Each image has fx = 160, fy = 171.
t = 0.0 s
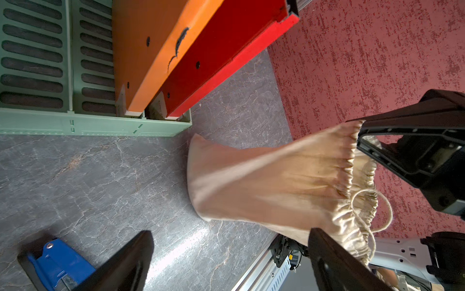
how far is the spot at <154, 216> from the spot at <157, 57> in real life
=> 27.8 centimetres.
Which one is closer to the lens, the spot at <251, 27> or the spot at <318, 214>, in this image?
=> The spot at <251, 27>.
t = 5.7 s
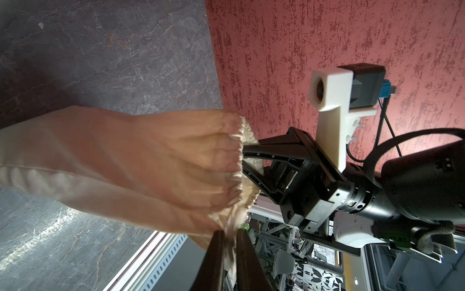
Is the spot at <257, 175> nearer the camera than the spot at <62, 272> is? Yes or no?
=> Yes.
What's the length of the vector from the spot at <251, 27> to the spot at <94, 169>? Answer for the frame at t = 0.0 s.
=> 30.2 centimetres.
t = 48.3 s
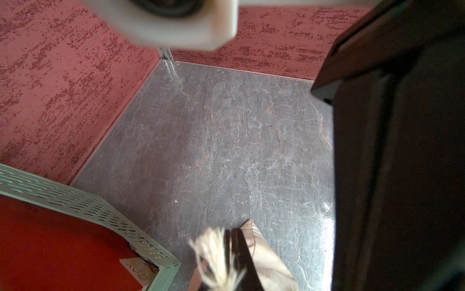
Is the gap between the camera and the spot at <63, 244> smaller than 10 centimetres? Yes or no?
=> No.
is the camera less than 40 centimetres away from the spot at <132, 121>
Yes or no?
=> No.
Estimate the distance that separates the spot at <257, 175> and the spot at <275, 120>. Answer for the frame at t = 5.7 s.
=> 55.0 centimetres.
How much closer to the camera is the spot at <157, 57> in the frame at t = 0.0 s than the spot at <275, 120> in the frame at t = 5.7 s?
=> 55.8 centimetres.
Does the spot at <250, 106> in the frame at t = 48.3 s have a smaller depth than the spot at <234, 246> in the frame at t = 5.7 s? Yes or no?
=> No.
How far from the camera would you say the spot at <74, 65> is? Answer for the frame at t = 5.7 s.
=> 27.1 centimetres.
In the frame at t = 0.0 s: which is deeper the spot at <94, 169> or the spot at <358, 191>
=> The spot at <94, 169>.
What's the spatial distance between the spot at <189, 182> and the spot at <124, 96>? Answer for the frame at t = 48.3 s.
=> 38.0 centimetres.
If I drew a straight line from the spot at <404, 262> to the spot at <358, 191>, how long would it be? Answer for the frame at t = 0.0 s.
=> 31.4 centimetres.
